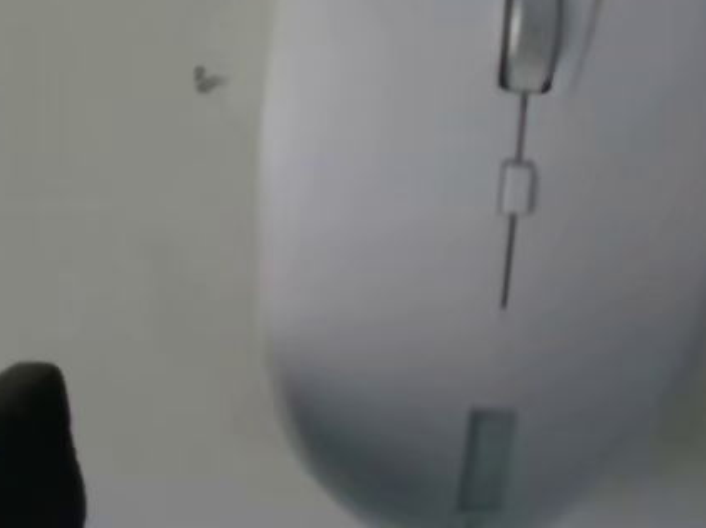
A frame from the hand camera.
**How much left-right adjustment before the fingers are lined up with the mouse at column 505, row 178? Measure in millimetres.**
right: 5 mm

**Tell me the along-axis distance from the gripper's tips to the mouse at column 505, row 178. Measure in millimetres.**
17 mm

